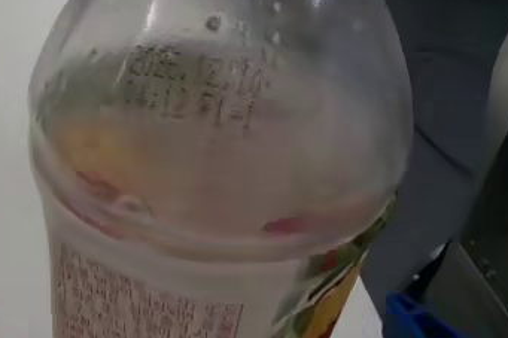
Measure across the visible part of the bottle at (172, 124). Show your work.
Real span ≈ 6.1 cm
Edge pixels: (30, 123), (411, 128)
Span in the image = √((411 − 30)² + (128 − 123)²) = 381 px
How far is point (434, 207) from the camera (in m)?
1.526
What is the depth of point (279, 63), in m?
0.077
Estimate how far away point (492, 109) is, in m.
0.327
